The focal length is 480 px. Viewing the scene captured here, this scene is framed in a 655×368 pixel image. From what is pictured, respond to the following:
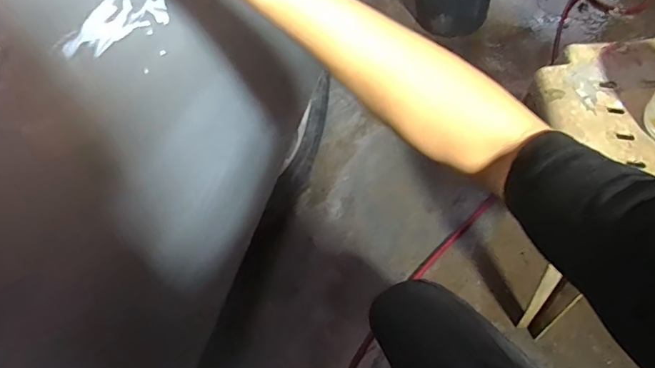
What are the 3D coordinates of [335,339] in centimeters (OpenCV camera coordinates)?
(2.0, 32.8, 101.8)

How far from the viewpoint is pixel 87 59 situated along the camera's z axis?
39.5 centimetres

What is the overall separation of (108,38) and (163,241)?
20.2cm

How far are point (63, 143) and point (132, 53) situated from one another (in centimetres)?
9.8

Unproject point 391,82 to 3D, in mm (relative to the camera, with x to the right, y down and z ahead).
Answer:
(48, -74, 349)

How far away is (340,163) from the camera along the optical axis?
122.7cm

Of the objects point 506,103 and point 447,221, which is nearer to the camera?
point 506,103

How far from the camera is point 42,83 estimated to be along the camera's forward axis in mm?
367

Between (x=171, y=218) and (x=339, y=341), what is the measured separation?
0.613 m

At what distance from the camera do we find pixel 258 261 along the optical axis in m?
1.039

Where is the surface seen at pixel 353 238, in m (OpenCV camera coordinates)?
(0.063, 0.127, 1.115)

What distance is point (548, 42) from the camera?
4.600 ft

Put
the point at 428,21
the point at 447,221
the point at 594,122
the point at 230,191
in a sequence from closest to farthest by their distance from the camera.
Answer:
the point at 230,191
the point at 594,122
the point at 447,221
the point at 428,21

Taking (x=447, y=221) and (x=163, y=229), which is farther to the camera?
(x=447, y=221)

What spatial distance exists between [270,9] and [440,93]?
0.437 ft

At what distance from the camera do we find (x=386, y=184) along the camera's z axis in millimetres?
1080

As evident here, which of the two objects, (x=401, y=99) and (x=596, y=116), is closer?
(x=401, y=99)

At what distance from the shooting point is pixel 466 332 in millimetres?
641

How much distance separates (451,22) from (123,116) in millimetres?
1156

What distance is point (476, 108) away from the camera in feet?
1.149

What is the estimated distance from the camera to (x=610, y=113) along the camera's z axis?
0.713 m

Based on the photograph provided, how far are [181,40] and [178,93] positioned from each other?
5.1 cm

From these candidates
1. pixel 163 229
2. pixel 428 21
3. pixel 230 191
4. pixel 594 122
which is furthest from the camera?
pixel 428 21
